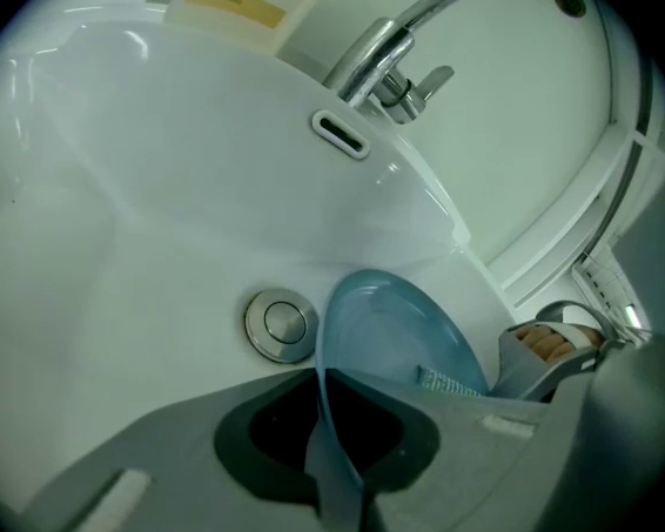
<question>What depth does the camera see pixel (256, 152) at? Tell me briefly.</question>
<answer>I'd estimate 109 mm.</answer>
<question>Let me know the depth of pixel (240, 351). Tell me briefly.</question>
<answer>Around 93 mm.</answer>
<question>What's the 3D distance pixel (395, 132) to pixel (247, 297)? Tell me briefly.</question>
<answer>About 261 mm.</answer>
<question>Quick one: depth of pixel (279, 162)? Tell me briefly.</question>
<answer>Pixel (279, 162) sits about 119 mm away.</answer>
